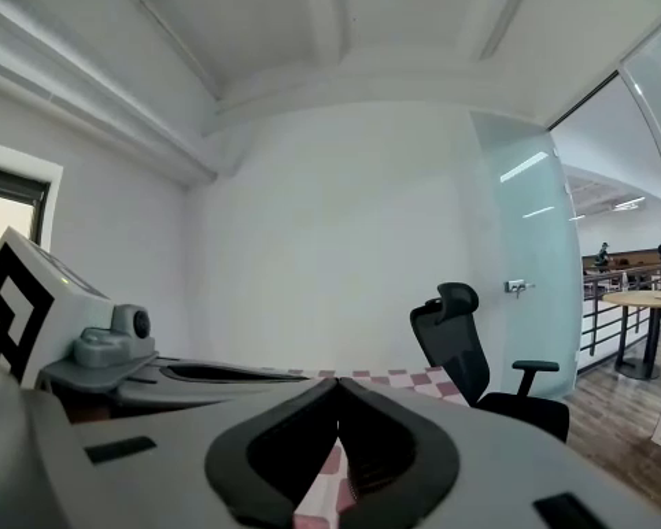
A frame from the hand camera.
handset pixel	No handset in view
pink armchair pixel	Not in view
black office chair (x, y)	<468, 341>
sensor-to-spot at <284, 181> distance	142 cm
